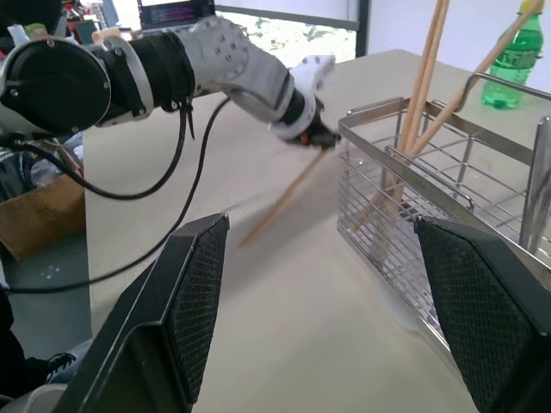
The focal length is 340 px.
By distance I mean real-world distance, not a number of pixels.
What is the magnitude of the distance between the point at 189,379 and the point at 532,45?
71.5 cm

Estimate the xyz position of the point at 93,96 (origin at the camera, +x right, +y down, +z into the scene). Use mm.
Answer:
(-129, -79, 245)

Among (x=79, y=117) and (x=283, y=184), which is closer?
(x=79, y=117)

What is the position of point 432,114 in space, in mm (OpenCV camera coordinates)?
(147, -82, 306)

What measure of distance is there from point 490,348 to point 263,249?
308mm

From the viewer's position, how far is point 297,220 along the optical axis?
1.306ft

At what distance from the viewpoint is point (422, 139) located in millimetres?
283

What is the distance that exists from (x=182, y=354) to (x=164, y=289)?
0.013 metres

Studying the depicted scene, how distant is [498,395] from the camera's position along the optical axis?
0.208 ft

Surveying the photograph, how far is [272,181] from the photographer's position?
459 mm

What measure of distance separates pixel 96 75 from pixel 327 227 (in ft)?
0.872

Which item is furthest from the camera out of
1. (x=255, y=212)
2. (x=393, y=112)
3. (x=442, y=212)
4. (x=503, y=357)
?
(x=255, y=212)

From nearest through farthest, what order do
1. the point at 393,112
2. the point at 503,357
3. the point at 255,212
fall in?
the point at 503,357 < the point at 393,112 < the point at 255,212

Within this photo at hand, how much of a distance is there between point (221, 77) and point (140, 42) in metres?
0.074

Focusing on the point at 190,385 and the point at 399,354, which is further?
the point at 399,354

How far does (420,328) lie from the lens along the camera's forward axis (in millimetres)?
279

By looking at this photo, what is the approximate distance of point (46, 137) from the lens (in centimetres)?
25.0

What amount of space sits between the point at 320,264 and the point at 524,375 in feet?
0.949

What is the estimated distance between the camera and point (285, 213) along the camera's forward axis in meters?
0.407

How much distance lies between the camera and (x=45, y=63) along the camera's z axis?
0.223 meters

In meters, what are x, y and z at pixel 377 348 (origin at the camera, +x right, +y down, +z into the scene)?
(0.086, 0.115, 0.272)

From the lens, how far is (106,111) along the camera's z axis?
10.09 inches

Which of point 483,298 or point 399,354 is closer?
point 483,298
